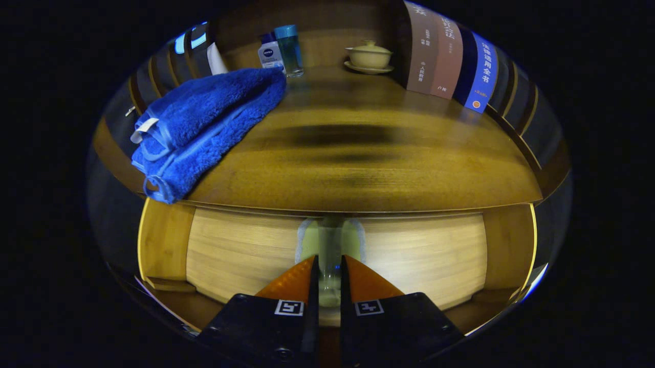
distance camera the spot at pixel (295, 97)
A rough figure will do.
17 centimeters

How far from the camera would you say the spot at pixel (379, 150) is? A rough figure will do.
11 centimeters

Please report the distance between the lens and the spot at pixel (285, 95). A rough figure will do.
18 centimeters

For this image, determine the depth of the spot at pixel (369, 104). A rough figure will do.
15 centimeters

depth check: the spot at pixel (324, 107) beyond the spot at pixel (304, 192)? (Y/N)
Y

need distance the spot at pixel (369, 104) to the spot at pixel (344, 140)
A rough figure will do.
8 centimeters

